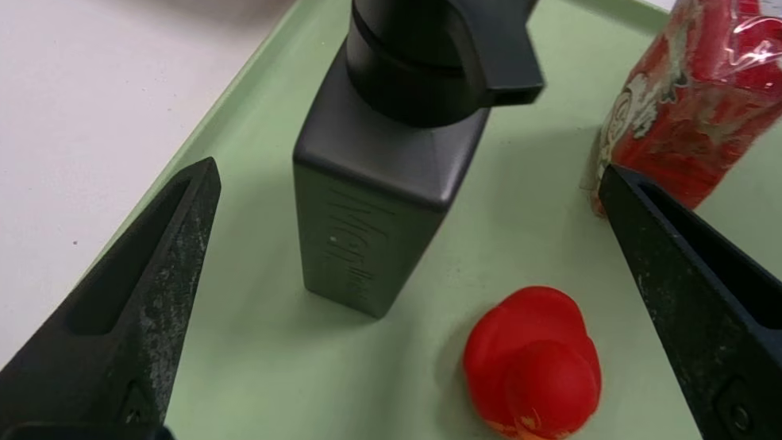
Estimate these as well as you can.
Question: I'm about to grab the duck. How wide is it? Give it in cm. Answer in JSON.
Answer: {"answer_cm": 4.4}

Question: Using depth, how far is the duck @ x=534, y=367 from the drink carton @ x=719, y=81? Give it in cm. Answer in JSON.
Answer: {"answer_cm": 9.3}

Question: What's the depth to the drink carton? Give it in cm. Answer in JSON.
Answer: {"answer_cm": 13.6}

